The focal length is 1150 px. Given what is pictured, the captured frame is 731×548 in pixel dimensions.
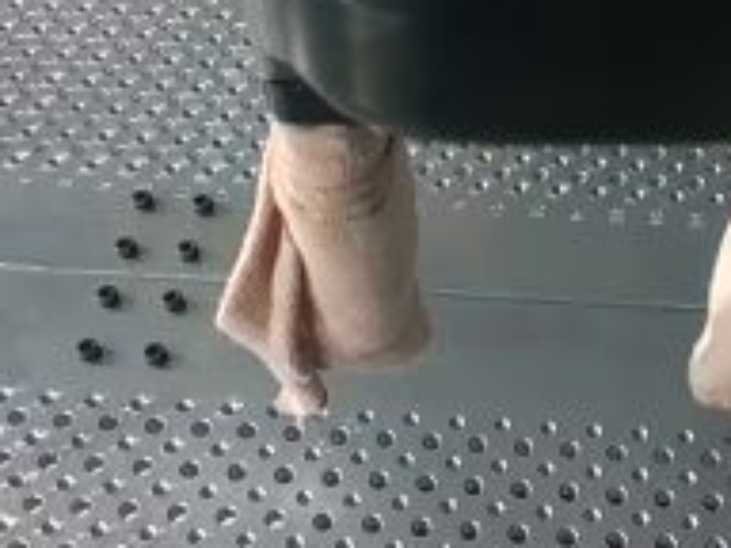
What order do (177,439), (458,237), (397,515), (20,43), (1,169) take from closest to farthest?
(397,515)
(177,439)
(458,237)
(1,169)
(20,43)

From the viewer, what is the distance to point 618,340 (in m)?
0.52

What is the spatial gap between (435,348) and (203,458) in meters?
0.11

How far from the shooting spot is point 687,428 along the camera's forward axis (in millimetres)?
490

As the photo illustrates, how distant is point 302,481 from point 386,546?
0.05 meters

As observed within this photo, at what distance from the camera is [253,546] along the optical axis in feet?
1.57

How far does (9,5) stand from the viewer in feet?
2.31

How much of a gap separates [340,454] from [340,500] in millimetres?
21

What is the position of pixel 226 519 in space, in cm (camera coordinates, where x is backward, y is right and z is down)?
(-48.6, -5.6, 10.0)

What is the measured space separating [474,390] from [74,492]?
0.565 ft

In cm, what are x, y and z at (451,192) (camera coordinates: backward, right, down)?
(-58.6, 4.3, -4.2)

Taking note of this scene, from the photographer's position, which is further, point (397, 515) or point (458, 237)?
point (458, 237)

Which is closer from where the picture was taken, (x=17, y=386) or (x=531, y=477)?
(x=531, y=477)

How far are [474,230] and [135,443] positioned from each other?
0.19m

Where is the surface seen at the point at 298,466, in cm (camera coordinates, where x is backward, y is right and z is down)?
(-49.8, -2.8, 8.1)

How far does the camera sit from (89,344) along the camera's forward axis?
0.55 meters

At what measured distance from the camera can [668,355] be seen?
1.686 ft

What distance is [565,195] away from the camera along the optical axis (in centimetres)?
57.8

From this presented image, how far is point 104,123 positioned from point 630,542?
14.00 inches

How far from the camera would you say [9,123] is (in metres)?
0.64

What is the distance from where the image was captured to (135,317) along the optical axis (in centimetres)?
55.4

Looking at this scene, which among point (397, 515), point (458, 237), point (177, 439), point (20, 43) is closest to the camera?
point (397, 515)
